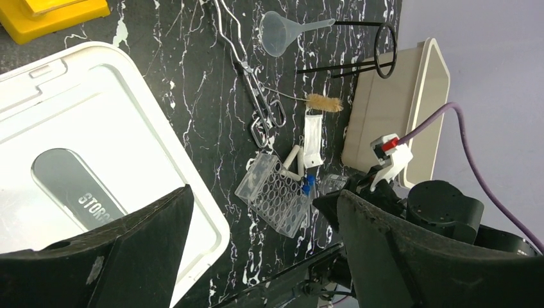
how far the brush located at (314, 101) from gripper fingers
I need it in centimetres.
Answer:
36.4 cm
